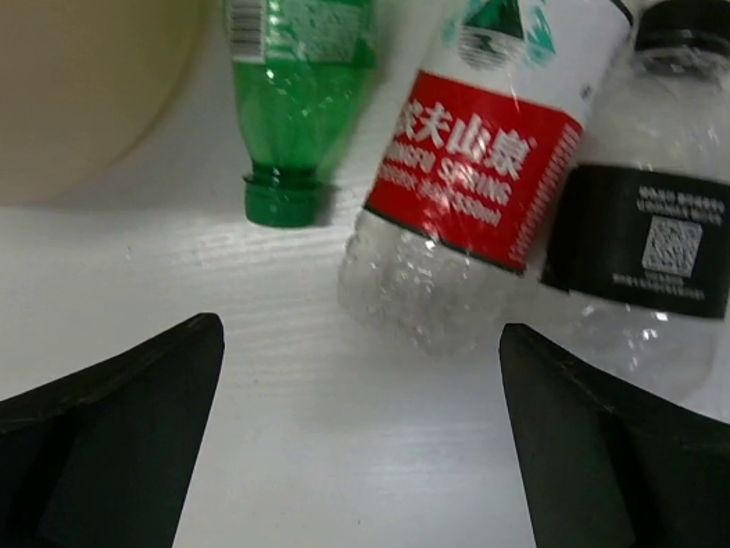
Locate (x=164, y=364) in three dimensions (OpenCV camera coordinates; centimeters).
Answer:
(-4.2, 1.9, 11.5)

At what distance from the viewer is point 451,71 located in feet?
0.561

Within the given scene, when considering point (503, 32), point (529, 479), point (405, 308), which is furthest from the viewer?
point (405, 308)

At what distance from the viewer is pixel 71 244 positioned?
0.870 feet

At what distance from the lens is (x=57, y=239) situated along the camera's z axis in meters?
0.266

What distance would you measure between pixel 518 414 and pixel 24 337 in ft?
0.829

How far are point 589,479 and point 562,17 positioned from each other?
0.441ft

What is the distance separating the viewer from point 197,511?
0.871 ft

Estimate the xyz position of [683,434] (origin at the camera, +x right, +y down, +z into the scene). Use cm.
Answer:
(4.3, 2.2, 7.1)

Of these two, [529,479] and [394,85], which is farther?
[394,85]

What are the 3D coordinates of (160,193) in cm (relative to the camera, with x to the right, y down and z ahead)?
(-9.5, -3.7, 25.4)

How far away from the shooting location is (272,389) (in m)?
0.252

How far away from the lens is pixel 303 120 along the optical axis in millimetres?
205

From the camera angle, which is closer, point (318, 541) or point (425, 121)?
point (425, 121)

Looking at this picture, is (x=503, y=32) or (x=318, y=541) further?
(x=318, y=541)

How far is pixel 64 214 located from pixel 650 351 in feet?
0.852

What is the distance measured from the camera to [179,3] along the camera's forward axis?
21.5cm

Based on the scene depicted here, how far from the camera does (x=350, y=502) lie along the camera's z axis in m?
0.250

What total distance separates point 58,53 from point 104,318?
0.136 m

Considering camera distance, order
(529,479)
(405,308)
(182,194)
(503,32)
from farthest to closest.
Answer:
(182,194), (405,308), (503,32), (529,479)

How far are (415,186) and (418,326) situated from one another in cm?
4.8

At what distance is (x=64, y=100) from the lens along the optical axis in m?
0.185

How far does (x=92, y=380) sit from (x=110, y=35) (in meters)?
0.134
